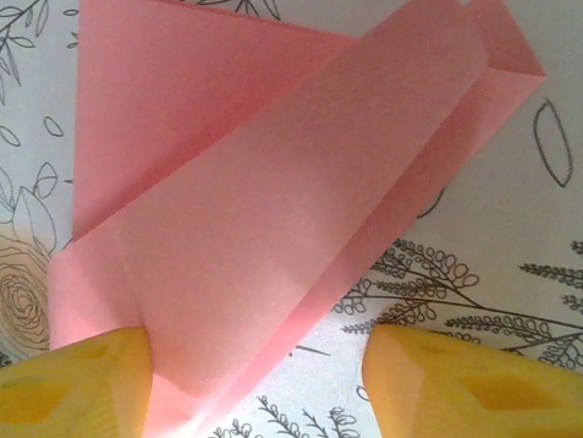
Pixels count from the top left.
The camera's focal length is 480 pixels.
Q: Based on the wrist camera image, which vertical direction must the end effector shift to point directly at the thin salmon-pink paper located at <254, 157>?
(A) up
(B) down
Answer: A
How far is the thin salmon-pink paper located at <254, 157> from where the picture was taken?
(A) 8.5 centimeters
(B) 5.4 centimeters
Answer: A
